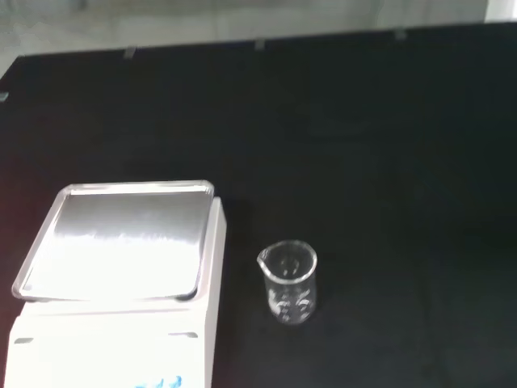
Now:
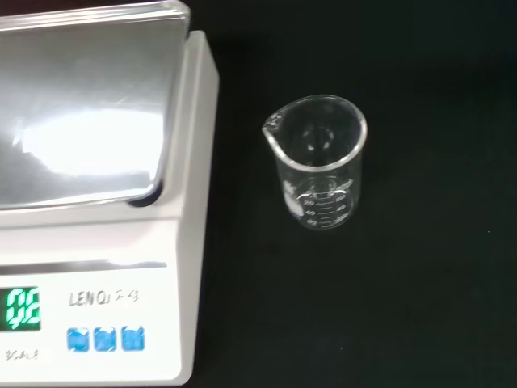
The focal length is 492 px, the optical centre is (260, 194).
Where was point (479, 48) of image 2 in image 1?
[390, 214]
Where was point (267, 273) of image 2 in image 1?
[256, 351]
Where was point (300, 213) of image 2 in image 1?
[278, 312]
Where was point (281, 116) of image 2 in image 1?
[268, 251]
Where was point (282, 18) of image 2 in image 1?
[268, 188]
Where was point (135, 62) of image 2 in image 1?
[180, 216]
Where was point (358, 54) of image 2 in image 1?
[316, 214]
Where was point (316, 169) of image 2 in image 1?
[288, 282]
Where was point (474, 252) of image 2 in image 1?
[384, 339]
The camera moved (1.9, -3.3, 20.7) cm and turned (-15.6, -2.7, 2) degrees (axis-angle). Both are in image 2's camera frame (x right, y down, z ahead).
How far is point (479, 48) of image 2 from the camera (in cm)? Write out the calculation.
Same point in image 1: (390, 214)
Lens distortion: small
Without the rotation = (390, 214) rotated by (15.6, 2.7, -2) degrees = (418, 72)
Disparity in x = 418 - 479 = -61 px
Pixels from centre = 418 - 260 = 158 px
Depth = (focal length * move right - pixels from centre * move ahead) / disparity = (492 * 1.9 - 158 * 20.7) / (-61) = (934.8 - 3270.6) / (-61) = -2335.8 / (-61) = 38.3 cm
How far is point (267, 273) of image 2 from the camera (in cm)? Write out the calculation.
Same point in image 1: (256, 351)
Lens distortion: small
Without the rotation = (256, 351) rotated by (15.6, 2.7, -2) degrees = (282, 212)
Disparity in y = 212 - 273 = -61 px
Pixels from centre = 212 - 194 = 18 px
Depth = (focal length * move down - pixels from centre * move ahead) / disparity = (492 * (-3.3) - 18 * 20.7) / (-61) = (-1623.6 - 372.6) / (-61) = -1996.2 / (-61) = 32.7 cm
